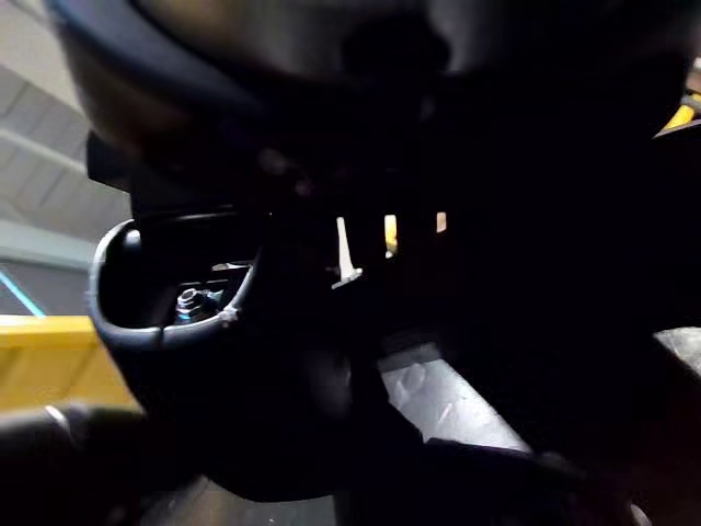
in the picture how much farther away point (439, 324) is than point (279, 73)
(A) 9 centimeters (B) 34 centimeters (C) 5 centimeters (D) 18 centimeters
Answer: C
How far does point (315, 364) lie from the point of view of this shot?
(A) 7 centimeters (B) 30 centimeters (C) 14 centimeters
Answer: A
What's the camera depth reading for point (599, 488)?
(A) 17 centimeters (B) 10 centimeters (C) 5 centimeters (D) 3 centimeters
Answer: B
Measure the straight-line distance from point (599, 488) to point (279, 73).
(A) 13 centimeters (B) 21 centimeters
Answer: A
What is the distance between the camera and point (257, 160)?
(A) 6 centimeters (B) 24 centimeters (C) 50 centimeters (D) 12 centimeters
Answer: A
